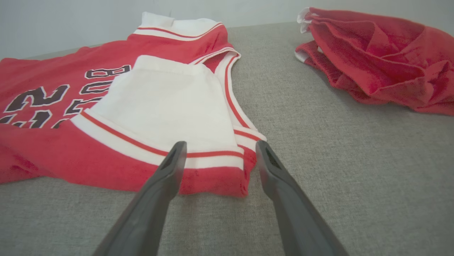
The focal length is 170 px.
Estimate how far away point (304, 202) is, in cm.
6.7
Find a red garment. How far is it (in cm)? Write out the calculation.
Pixel: (383, 58)
Edge pixels: (370, 103), (383, 16)
Size in pixels = sqrt((383 - 370)**2 + (103 - 16)**2) = 88 px
Real size ~ 6.9 cm
Distance from the camera = focal length * real size / size in pixels = 170 * 6.9 / 88 = 13.3 cm
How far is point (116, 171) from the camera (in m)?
0.122
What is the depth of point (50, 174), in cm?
13.6
